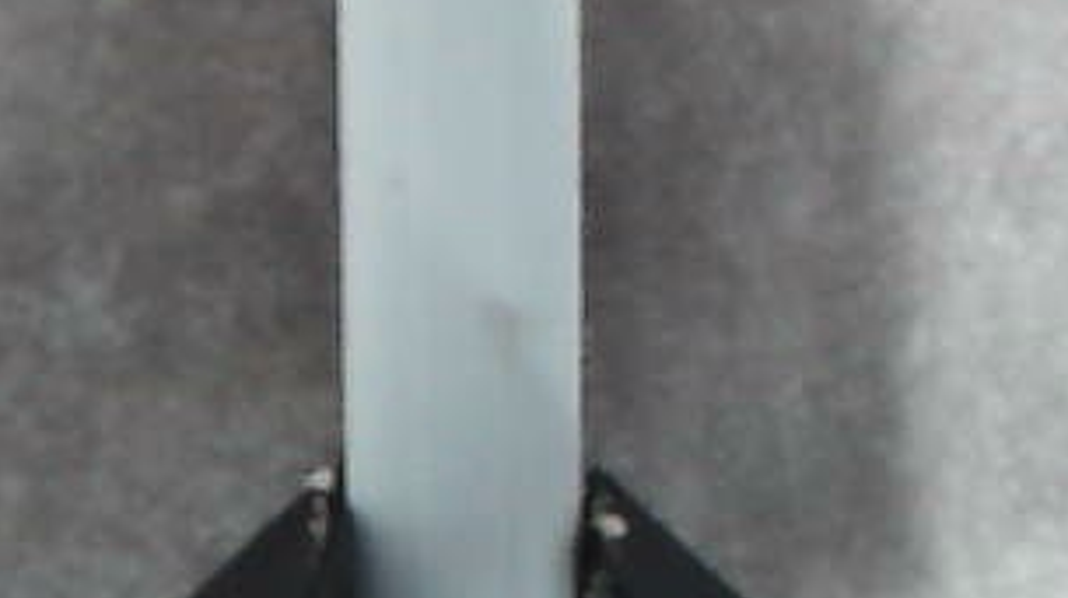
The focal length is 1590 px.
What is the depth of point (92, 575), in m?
0.131
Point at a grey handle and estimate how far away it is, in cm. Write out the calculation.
Pixel: (446, 173)
Edges: (340, 207), (578, 204)
Span in the image = √((578 − 340)² + (207 − 204)²) = 238 px
Actual span ≈ 1.7 cm
Distance = focal length × actual span / span in the image = 1590 × 1.7 / 238 = 11.4 cm
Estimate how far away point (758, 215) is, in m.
0.139
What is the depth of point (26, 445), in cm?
13.1
